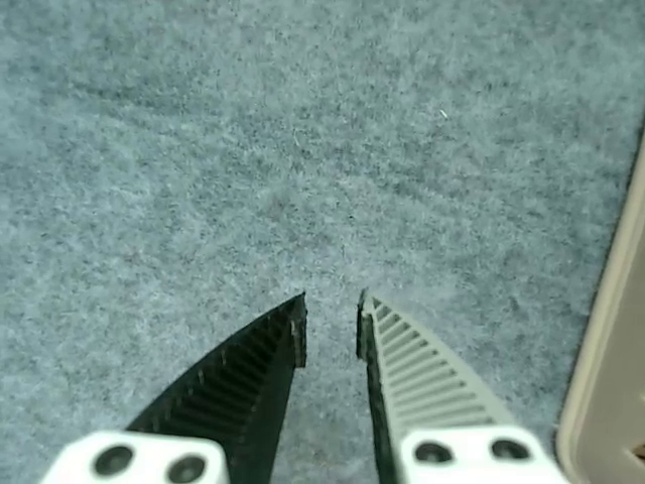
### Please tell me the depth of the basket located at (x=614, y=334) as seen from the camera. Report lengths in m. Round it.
0.14

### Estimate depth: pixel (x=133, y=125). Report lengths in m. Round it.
0.14

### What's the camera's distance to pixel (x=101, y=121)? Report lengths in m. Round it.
0.14

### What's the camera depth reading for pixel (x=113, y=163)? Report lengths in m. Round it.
0.15

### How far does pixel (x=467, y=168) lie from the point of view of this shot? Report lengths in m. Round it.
0.14

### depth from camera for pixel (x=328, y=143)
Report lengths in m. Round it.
0.14

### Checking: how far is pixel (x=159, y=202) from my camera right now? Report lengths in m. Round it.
0.15

